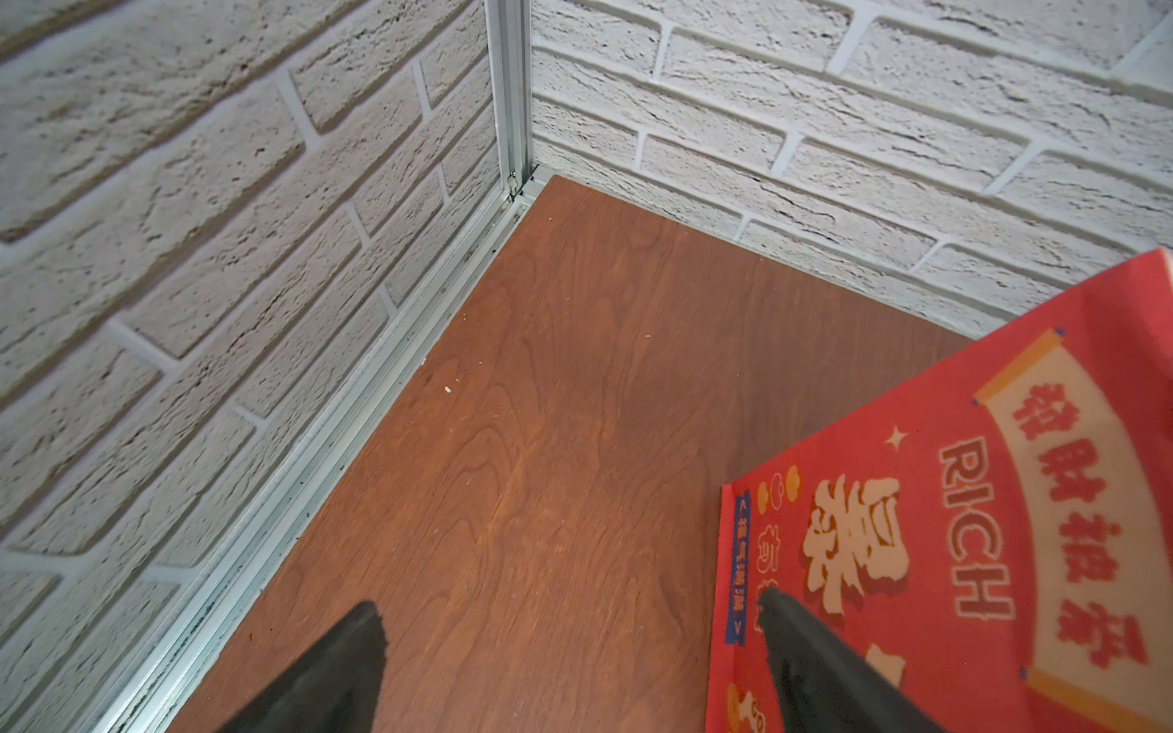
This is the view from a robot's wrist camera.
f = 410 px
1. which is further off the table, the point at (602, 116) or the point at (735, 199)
The point at (602, 116)
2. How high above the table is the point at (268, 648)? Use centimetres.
Approx. 0.0cm
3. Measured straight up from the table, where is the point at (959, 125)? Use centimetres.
Approx. 16.2cm
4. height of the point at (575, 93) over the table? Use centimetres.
Approx. 7.9cm
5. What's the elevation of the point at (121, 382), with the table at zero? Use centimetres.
Approx. 12.6cm
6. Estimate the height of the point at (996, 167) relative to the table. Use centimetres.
Approx. 14.3cm
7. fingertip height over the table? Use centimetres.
Approx. 24.3cm
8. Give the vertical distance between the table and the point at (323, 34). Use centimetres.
Approx. 20.1cm
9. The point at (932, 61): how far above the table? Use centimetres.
Approx. 19.5cm
